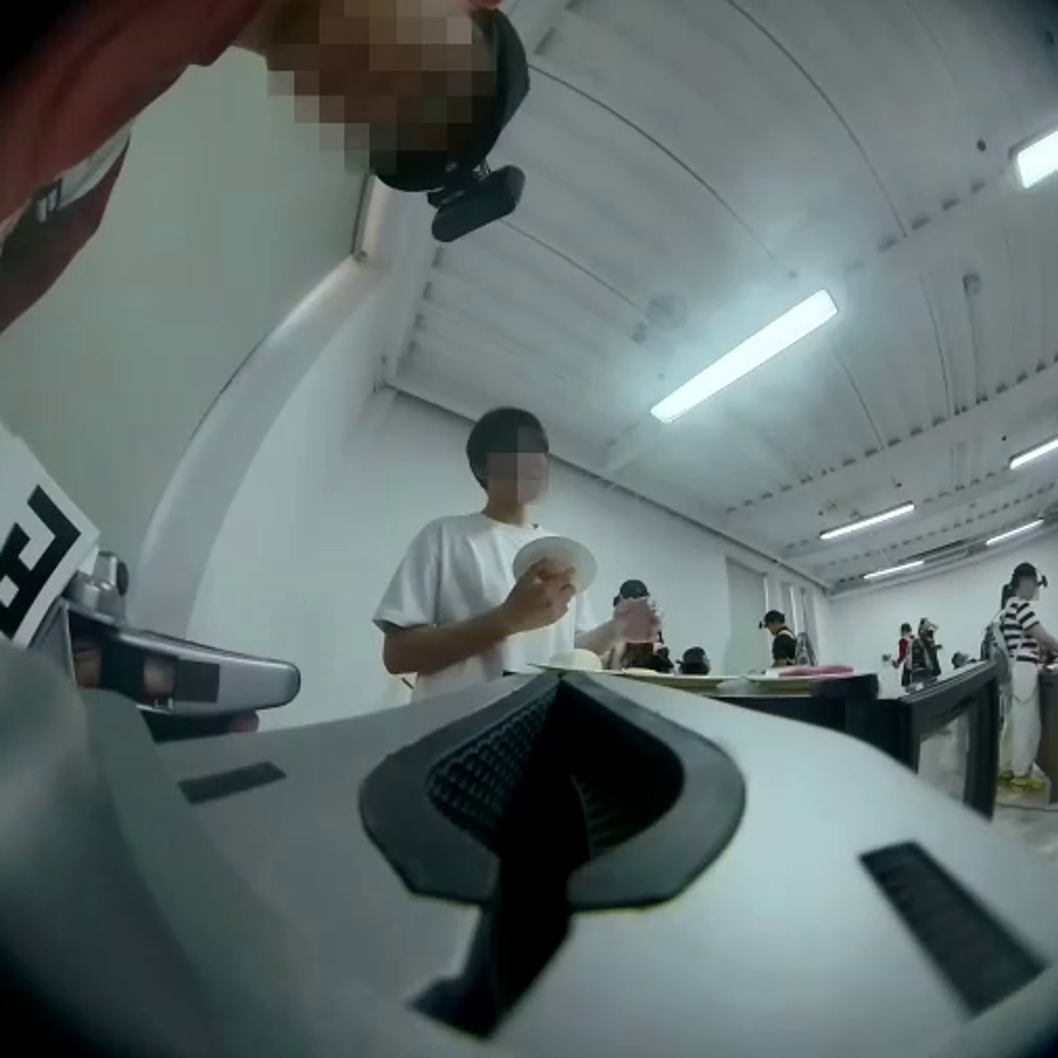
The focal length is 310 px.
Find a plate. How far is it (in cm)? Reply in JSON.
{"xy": [549, 547], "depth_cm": 53.3}
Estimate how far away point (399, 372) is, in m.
2.071
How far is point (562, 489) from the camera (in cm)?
267.0
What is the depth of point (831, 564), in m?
3.883
